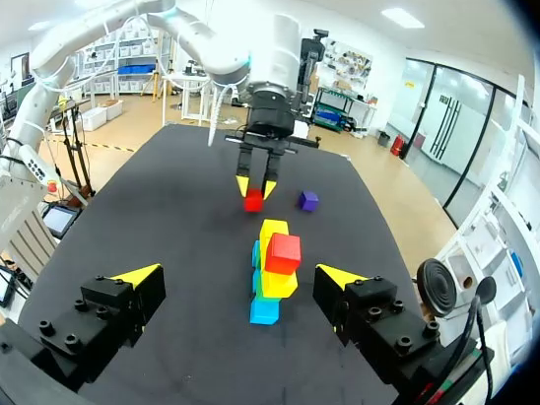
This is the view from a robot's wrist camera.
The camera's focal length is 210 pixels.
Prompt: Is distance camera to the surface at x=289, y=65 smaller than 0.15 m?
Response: Nope.

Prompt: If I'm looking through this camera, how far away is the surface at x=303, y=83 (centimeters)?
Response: 210.8 cm.

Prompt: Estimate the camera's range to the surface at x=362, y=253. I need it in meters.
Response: Somewhere near 0.377 m.

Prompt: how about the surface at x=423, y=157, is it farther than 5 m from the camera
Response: Nope.

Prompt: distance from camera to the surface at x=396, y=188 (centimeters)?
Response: Roughly 242.9 cm from the viewpoint.

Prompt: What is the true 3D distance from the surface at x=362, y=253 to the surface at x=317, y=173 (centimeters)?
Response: Straight line: 27.6 cm.

